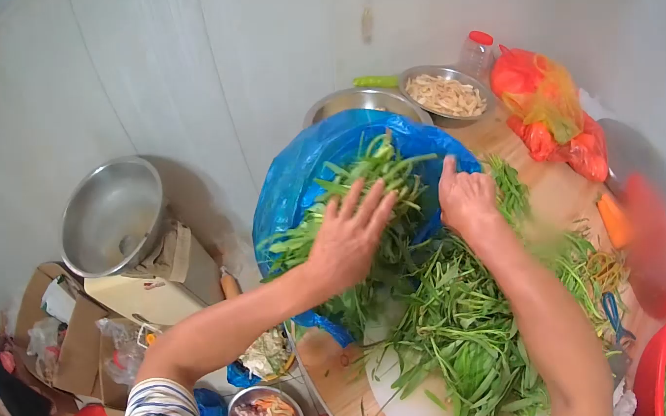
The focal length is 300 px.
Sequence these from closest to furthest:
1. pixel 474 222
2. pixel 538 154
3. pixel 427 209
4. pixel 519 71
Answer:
pixel 474 222 → pixel 427 209 → pixel 538 154 → pixel 519 71

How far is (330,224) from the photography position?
1.412 ft

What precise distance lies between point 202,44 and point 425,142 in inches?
25.88

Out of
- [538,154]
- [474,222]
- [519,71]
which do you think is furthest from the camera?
[519,71]

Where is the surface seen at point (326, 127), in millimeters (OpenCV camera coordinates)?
(-12, -147, 537)

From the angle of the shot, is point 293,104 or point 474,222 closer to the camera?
point 474,222

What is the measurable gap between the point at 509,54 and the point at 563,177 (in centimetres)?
49.3

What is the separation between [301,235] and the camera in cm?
45.8

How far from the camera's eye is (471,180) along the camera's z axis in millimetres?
391

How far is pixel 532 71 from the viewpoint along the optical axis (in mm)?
748

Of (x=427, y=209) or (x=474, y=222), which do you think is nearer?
(x=474, y=222)

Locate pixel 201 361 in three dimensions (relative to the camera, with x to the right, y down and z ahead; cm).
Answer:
(-16.3, 18.8, 31.0)

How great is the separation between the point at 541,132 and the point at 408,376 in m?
0.67

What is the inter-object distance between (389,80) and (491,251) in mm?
716

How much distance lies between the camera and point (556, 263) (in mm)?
465

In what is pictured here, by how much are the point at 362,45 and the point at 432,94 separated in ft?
0.96

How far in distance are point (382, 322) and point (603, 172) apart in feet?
2.48

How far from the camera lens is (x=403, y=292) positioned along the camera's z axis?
0.47m

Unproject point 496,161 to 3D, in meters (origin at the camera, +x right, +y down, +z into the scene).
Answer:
(0.402, -0.112, 0.660)

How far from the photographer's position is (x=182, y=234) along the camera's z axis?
0.80m

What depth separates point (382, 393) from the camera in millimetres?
393

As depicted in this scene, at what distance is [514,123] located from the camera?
2.414ft

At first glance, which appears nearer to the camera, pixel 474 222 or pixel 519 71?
pixel 474 222
